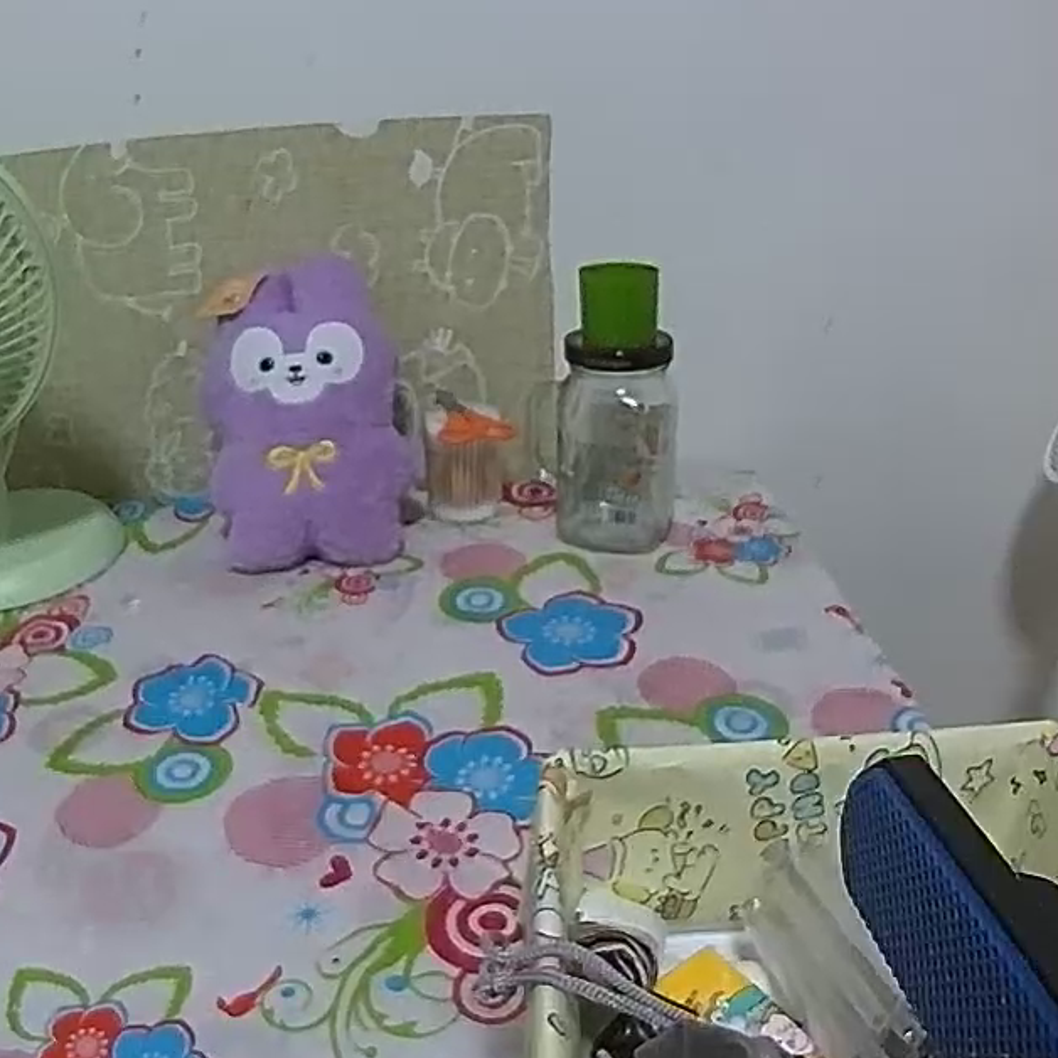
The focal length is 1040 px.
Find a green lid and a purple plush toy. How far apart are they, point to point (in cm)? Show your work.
Green lid: pixel (619, 305), depth ≈ 64.2 cm
Purple plush toy: pixel (310, 418), depth ≈ 68.8 cm
Difference across the image ≈ 20.9 cm
Depth difference = 68.8 − 64.2 = 4.6 cm
Straight-line distance = √(difference across the image² + depth difference²) = √(20.9² + 4.6²) = 21.4 cm
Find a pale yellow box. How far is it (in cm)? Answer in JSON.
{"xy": [753, 999], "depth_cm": 27.9}
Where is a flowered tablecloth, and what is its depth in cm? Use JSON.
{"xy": [184, 797], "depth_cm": 47.8}
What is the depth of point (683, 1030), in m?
0.229
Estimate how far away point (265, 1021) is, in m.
0.348
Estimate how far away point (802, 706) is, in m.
0.513
